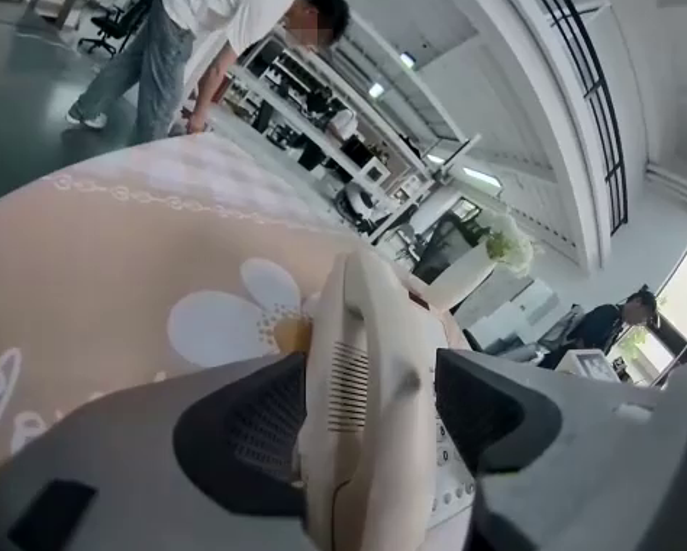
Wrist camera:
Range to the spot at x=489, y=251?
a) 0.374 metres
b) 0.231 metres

a

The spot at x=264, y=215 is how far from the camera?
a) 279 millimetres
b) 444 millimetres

a

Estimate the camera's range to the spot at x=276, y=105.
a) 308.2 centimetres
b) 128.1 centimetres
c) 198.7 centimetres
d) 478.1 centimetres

b

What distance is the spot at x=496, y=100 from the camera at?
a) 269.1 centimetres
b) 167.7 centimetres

b

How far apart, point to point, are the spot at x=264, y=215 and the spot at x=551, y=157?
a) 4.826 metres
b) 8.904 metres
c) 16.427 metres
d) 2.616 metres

d

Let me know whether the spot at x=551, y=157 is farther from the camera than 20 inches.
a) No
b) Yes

b

